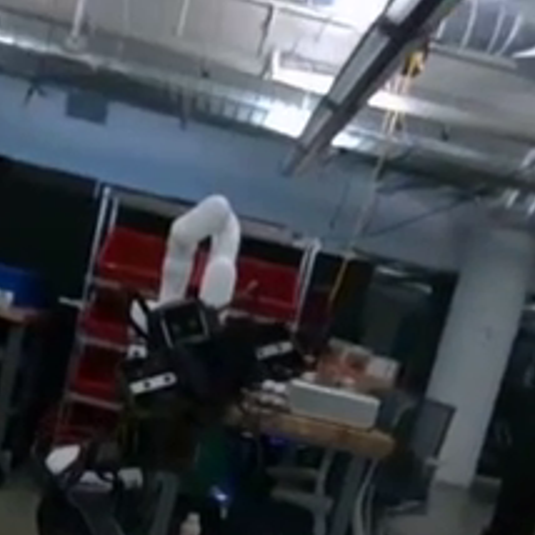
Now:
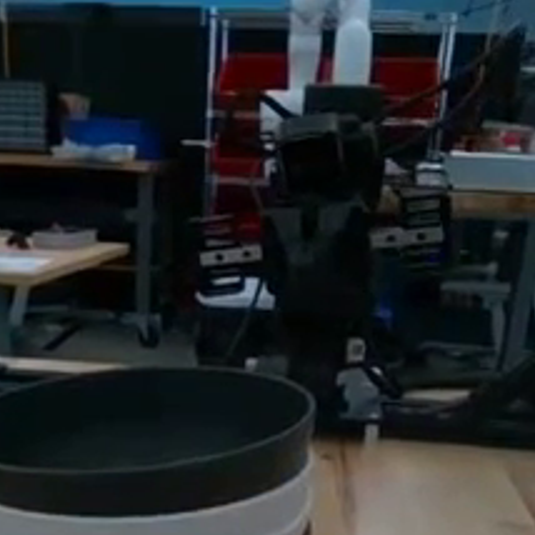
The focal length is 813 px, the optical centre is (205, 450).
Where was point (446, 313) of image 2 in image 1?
[276, 509]
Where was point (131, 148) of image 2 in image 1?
[8, 295]
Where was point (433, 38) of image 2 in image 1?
[298, 253]
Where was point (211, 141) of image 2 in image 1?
[86, 302]
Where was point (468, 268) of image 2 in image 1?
[301, 471]
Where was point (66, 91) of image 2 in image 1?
out of view
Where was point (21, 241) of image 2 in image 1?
out of view
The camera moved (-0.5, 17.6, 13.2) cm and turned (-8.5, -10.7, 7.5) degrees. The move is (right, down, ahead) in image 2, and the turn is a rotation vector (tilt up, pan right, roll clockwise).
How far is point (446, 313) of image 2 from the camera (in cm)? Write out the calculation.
Same point in image 1: (276, 509)
Lens distortion: small
Corrected for the turn = (276, 509) rotated by (8.5, 10.7, -7.5) degrees = (433, 368)
Disparity in y = 368 - 313 = 55 px
Pixels from centre = 368 - 450 = -82 px
Depth = (focal length × move down - pixels from centre × move ahead) / disparity = (813 × 17.6 - (-82) × 13.2) / 55 = (14308.8 - (-1082.4)) / 55 = 15391.2 / 55 = 279.8 cm
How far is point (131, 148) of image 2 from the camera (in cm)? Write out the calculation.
Same point in image 1: (8, 295)
Lens distortion: small
Corrected for the turn = (8, 295) rotated by (8.5, 10.7, -7.5) degrees = (133, 190)
Disparity in y = 190 - 148 = 42 px
Pixels from centre = 190 - 450 = -260 px
Depth = (focal length × move down - pixels from centre × move ahead) / disparity = (813 × 17.6 - (-260) × 13.2) / 42 = (14308.8 - (-3432)) / 42 = 17740.8 / 42 = 422.4 cm
